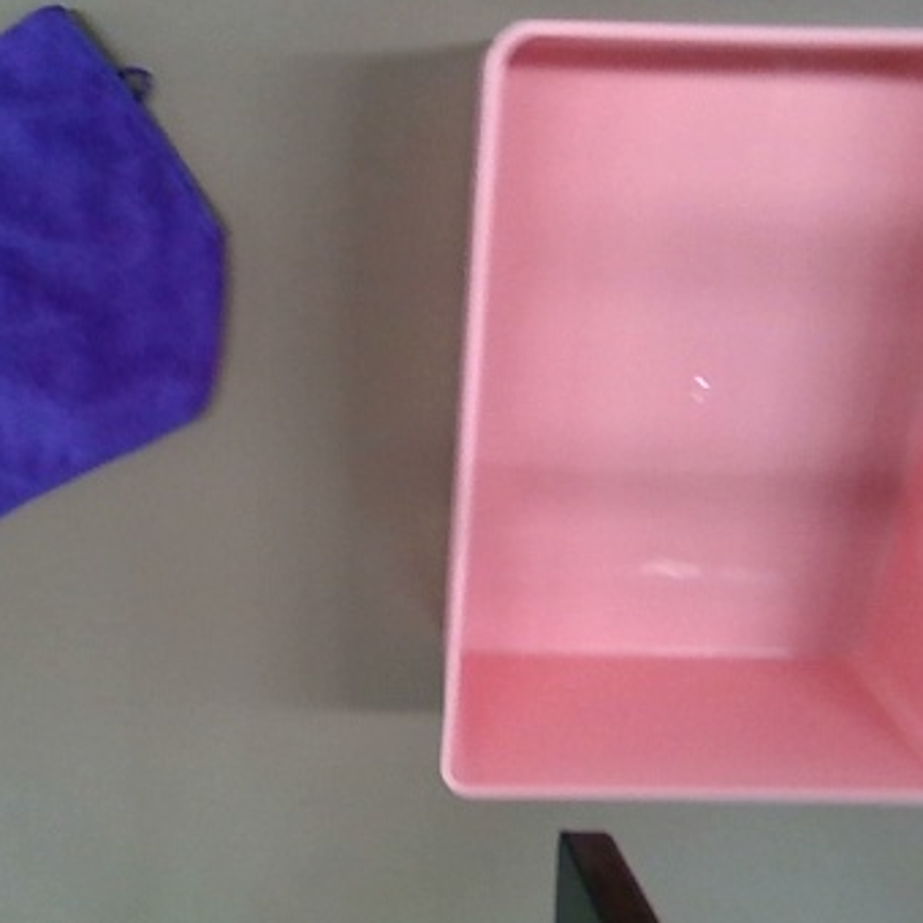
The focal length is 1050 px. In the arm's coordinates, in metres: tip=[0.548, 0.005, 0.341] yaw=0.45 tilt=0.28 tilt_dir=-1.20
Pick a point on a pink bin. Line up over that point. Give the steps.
Pink bin: at (813, 280)
Going straight down, the gripper lands at: (310, 307)
Error right in the image ≈ 0.226 m
Error up in the image ≈ 0.012 m
Image right, in the arm's axes = (cos(yaw), sin(yaw)) = (cos(0.45), sin(0.45)) = (0.900, 0.435)
Image up, in the arm's axes = (-sin(yaw), cos(yaw)) = (-0.435, 0.900)
Move = error right · image right + error up · image up = 0.226 · (0.900, 0.435) + 0.012 · (-0.435, 0.900) = (0.198, 0.109) m
Target = tip + move = (0.548, 0.005) + (0.198, 0.109) = (0.746, 0.114) m
Distance to move = √(0.198² + 0.109²) = 0.226 m
Lined up to begin with (within 0.02 m)? 0.226 ≥ 0.02, so no
